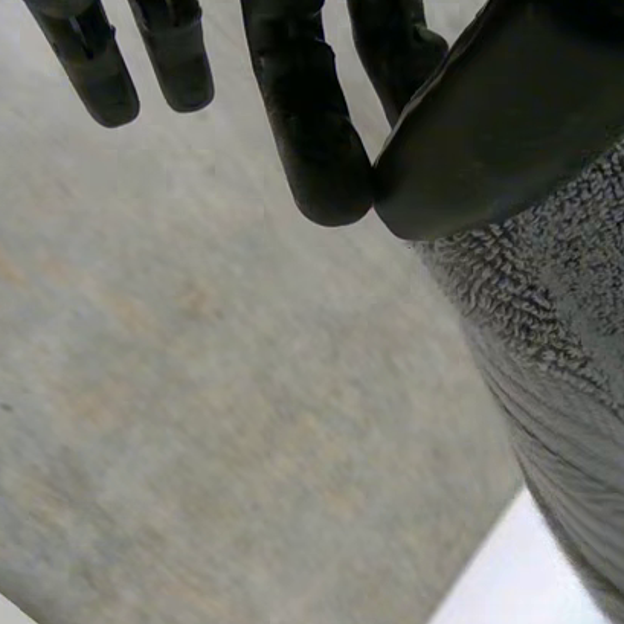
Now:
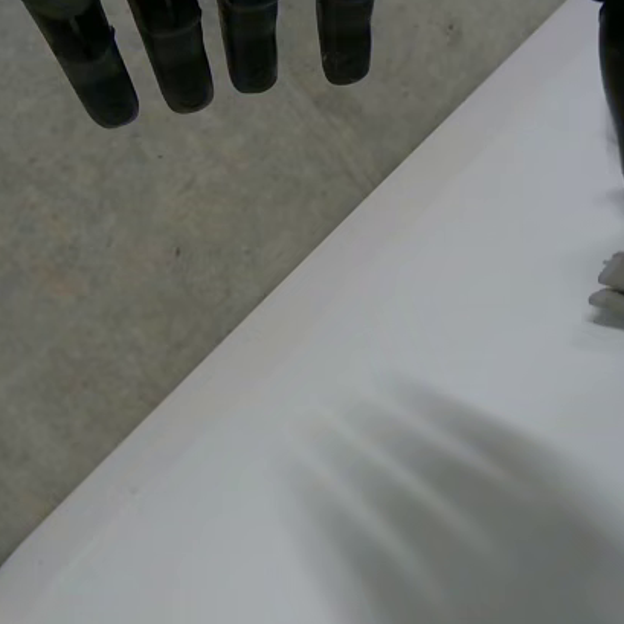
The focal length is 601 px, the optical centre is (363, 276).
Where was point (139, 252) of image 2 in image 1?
[403, 460]
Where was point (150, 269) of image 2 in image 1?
[414, 474]
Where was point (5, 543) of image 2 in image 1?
out of view
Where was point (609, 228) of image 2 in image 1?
out of view
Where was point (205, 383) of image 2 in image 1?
[487, 589]
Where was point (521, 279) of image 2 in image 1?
out of view
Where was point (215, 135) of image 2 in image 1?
[455, 339]
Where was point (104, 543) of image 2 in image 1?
out of view
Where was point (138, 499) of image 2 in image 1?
out of view
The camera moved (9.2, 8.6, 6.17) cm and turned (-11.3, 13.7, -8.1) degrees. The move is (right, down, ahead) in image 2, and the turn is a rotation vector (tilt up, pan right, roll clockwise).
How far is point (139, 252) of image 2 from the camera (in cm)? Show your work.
In image 1: (403, 460)
Lens distortion: small
Corrected for the turn = (403, 460) rotated by (11.3, -13.7, 8.1) degrees = (242, 332)
Parallax in x = 242 - 139 = 103 px
Pixels from centre = 242 - 363 = -121 px
Depth = (focal length × move right - pixels from centre × move ahead) / parallax = (601 × 9.2 - (-121) × 6.17) / 103 = (5529.2 - (-746.57)) / 103 = 6275.77 / 103 = 60.9 cm
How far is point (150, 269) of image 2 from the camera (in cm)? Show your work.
In image 1: (414, 474)
Lens distortion: small
Corrected for the turn = (414, 474) rotated by (11.3, -13.7, 8.1) degrees = (251, 346)
Parallax in x = 251 - 150 = 101 px
Pixels from centre = 251 - 363 = -112 px
Depth = (focal length × move right - pixels from centre × move ahead) / parallax = (601 × 9.2 - (-112) × 6.17) / 101 = (5529.2 - (-691.04)) / 101 = 6220.24 / 101 = 61.6 cm
